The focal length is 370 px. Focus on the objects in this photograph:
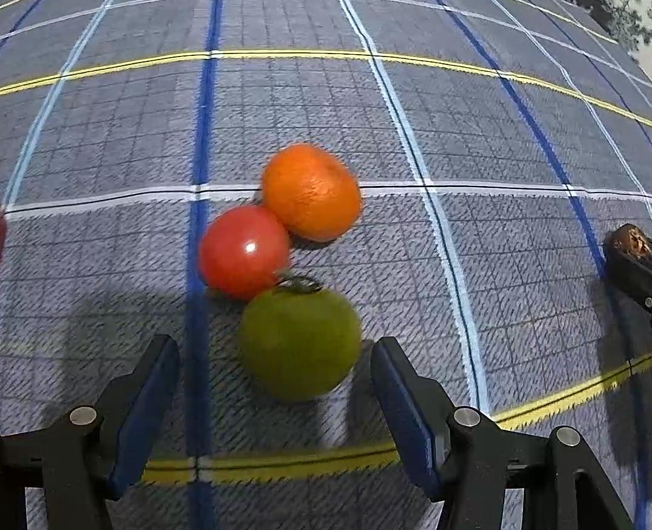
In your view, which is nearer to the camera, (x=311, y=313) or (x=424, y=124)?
(x=311, y=313)

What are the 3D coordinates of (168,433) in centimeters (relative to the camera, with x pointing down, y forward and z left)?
(5.7, 10.8, 5.1)

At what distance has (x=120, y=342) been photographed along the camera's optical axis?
11.7 centimetres

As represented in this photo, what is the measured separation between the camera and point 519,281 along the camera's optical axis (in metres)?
0.156

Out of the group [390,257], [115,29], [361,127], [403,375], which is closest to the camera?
[403,375]

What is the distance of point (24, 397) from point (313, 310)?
0.115 m

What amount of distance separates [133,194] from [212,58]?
109 millimetres

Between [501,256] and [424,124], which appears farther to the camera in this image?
[424,124]

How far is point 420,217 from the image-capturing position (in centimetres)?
16.1

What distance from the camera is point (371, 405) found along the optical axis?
124 mm

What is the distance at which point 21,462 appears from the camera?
51 millimetres

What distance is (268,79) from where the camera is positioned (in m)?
0.190

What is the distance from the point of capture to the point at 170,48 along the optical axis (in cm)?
19.6

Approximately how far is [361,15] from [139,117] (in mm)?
189

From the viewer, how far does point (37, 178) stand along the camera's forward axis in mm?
141

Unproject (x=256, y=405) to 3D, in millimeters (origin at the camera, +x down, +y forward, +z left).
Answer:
(47, 118, 22)

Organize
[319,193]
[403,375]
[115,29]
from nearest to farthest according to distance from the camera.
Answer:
1. [403,375]
2. [319,193]
3. [115,29]

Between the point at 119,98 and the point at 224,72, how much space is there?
6.3 cm

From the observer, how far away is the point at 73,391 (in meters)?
0.106

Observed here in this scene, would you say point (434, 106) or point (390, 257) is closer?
point (390, 257)

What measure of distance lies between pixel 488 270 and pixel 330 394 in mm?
87

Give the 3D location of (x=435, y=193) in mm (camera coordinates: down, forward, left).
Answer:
(-33, 170, -52)

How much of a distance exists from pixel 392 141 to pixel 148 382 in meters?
0.155
